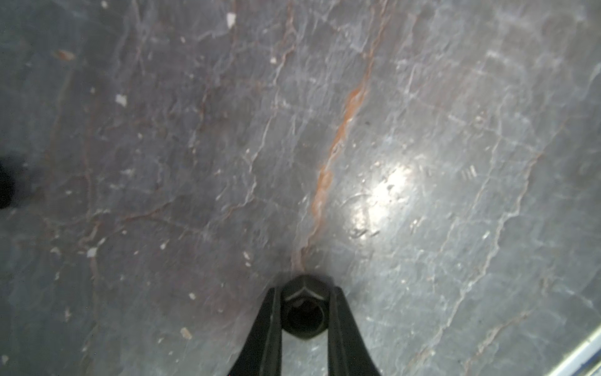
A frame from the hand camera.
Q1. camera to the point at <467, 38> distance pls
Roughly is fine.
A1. 8 cm.

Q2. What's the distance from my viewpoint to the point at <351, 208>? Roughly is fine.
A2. 9 cm.

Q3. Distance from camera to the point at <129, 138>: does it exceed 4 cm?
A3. Yes.

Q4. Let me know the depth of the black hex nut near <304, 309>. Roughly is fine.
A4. 9 cm.

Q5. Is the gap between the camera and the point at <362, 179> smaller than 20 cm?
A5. Yes.

